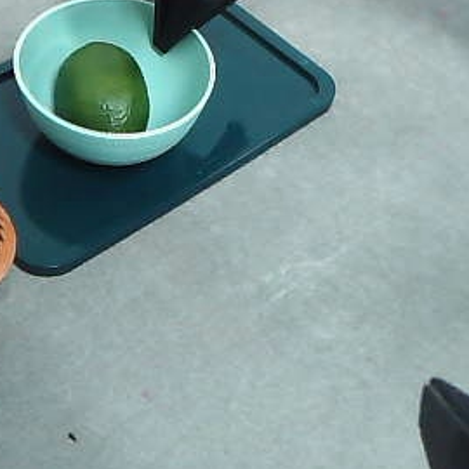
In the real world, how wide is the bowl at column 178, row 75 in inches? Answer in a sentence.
The width of the bowl at column 178, row 75 is 4.7 in.
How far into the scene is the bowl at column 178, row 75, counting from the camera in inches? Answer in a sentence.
The estimated depth of the bowl at column 178, row 75 from the camera is 20.1 in.
